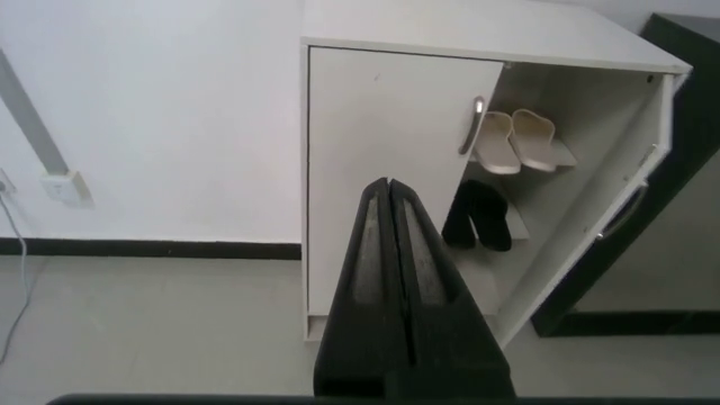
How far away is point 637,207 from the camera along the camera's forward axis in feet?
2.29

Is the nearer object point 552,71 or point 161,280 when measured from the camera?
point 552,71

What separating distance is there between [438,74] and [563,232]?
0.43 metres

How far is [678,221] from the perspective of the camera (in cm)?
69.0

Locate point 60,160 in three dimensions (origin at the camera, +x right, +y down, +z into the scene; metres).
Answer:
(-0.666, -0.099, 0.818)

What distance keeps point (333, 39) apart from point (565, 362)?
1001mm

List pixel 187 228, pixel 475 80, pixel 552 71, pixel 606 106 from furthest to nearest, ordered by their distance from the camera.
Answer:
pixel 187 228 > pixel 552 71 > pixel 606 106 > pixel 475 80

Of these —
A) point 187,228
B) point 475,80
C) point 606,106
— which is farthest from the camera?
point 187,228

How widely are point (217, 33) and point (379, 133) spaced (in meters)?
0.39

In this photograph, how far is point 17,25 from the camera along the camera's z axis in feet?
2.09

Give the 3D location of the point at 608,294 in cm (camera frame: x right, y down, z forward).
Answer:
(59.2, 21.2, 86.6)

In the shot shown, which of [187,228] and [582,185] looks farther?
[187,228]

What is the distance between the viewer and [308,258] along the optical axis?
65.0cm

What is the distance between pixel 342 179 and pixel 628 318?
3.077 ft

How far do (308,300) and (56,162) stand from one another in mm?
644

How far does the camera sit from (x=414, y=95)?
456mm

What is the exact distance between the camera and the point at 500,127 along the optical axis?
0.66 metres

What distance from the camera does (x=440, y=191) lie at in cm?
58.1

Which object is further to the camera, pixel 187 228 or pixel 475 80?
pixel 187 228

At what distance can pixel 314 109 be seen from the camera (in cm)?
45.1

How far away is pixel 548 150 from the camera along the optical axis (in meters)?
0.65

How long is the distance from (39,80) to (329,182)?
24.54 inches

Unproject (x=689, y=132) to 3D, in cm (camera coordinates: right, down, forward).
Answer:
(55.3, -12.1, 61.2)
